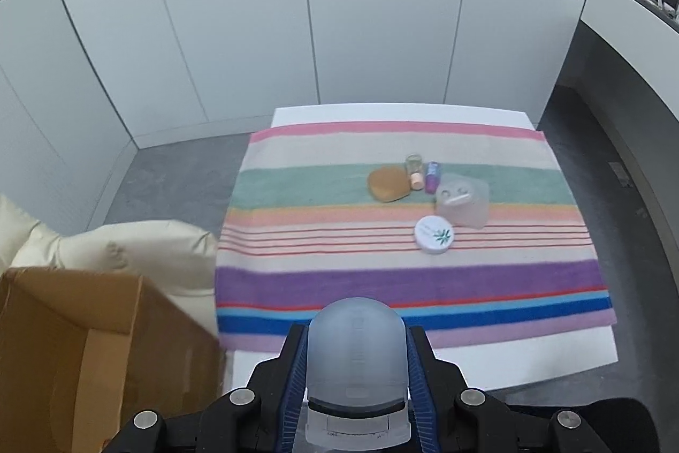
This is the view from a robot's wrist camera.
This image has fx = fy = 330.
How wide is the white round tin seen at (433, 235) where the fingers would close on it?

6 centimetres

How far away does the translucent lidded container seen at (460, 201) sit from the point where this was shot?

45 centimetres

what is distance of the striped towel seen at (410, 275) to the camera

44 centimetres

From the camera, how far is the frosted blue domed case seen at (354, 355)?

11 centimetres

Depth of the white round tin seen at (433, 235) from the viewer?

45 centimetres

